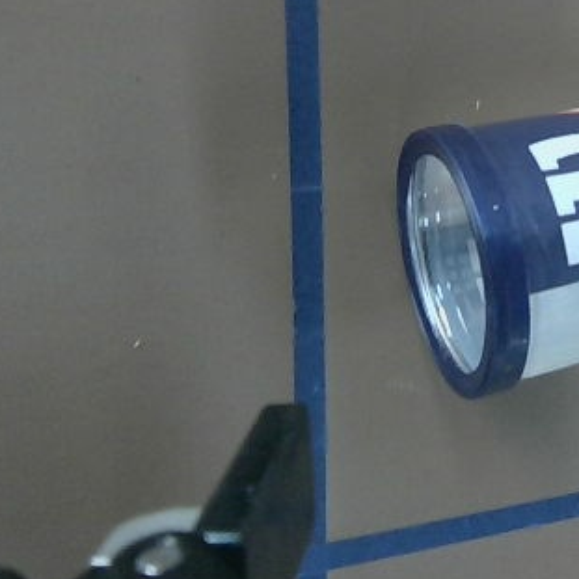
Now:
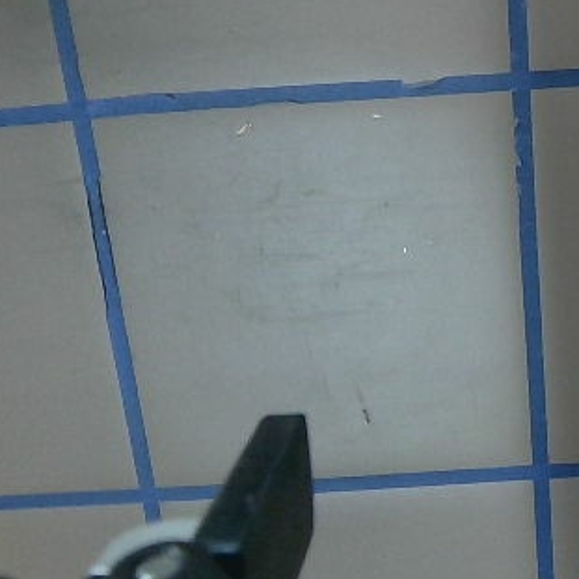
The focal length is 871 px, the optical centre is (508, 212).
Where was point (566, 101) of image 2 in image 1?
[383, 574]
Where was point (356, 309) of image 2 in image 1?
out of view
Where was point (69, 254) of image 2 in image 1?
out of view
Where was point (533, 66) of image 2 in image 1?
[332, 529]
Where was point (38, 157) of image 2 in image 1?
out of view
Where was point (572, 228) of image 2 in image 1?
out of view
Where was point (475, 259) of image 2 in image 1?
out of view
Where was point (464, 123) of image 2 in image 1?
out of view
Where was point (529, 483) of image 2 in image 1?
out of view
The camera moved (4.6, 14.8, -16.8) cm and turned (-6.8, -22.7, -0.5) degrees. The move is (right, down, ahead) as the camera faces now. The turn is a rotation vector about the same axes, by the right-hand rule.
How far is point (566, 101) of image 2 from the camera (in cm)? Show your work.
Same point in image 1: (383, 574)
Lens distortion: small
Without the rotation = (383, 574) rotated by (6.8, 22.7, 0.5) degrees = (729, 464)
Shift in y = 464 - 101 = 363 px
Pixels from centre = 464 - 212 = 252 px
Depth = (focal length · move down - pixels from centre · move ahead) / shift = (871 · 14.8 - 252 · (-16.8)) / 363 = (12890.8 - (-4233.6)) / 363 = 17124.4 / 363 = 47.2 cm
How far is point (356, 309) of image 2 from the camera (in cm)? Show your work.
Same point in image 1: out of view, so can't triangulate
Depth by eye ≈ 50.1 cm
